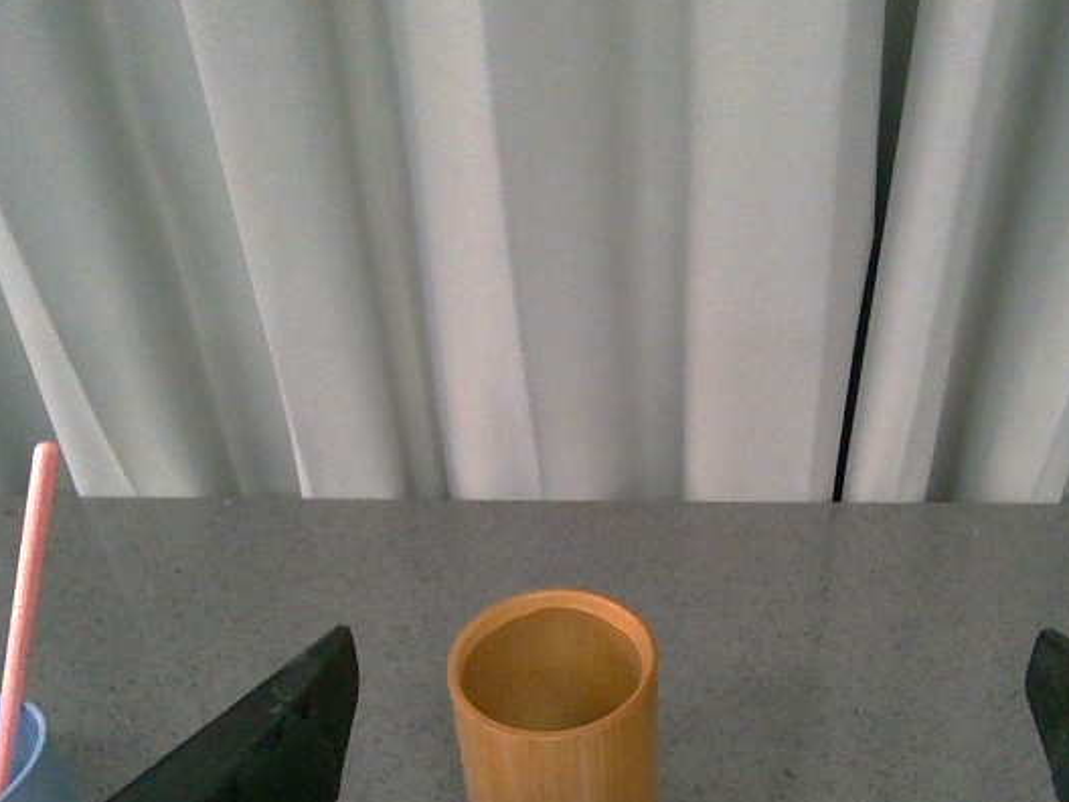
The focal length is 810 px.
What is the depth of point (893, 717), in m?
0.445
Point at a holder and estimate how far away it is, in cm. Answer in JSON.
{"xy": [553, 762], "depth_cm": 28.1}
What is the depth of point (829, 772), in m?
0.413
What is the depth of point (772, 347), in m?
0.577
